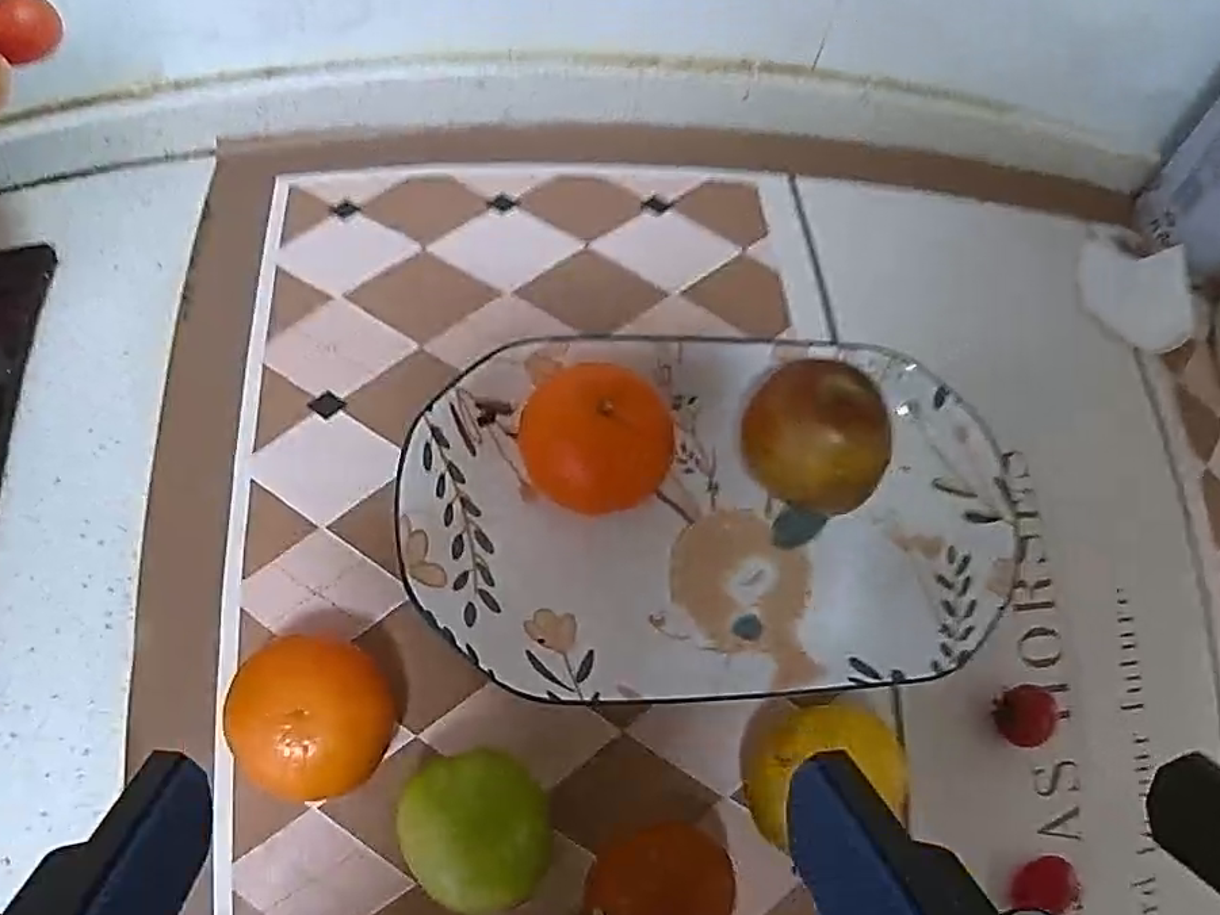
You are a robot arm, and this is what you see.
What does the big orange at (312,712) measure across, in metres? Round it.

around 0.06 metres

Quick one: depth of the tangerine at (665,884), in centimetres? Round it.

around 26 centimetres

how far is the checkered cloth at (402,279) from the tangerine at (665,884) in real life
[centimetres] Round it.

around 30 centimetres

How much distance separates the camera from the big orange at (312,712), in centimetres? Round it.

around 28 centimetres

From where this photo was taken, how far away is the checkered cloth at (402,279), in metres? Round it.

around 0.40 metres

